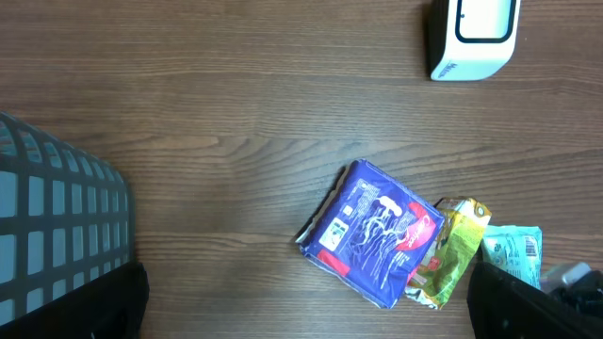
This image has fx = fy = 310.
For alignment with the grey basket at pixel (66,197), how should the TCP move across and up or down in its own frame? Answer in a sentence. The in-plane displacement from the gripper axis to the grey basket at pixel (66,197) amounts to 182 millimeters left and 49 millimeters down.
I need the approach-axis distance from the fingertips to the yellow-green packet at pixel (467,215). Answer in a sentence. Moving straight along its axis, the tool tip reaches the level of the yellow-green packet at pixel (467,215) after 230 millimeters.
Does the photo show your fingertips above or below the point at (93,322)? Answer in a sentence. The fingertips appear above the point at (93,322) in the photo.
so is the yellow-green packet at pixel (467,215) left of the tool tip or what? No.
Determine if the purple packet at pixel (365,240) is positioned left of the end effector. No.
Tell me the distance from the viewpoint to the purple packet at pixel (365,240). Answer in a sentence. In camera coordinates, the purple packet at pixel (365,240) has a depth of 340 millimeters.
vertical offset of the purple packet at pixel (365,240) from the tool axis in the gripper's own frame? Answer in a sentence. The gripper's vertical error to the purple packet at pixel (365,240), expressed in its own frame, is 147 millimeters down.
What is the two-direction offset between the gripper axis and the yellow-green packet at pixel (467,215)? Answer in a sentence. To line the gripper up with the yellow-green packet at pixel (467,215) in its own frame, it should move 194 millimeters right and 133 millimeters down.
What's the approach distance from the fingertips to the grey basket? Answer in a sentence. Projected onto the approach axis, the distance from the fingertips to the grey basket comes to 129 millimeters.
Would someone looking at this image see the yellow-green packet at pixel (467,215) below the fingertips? No.
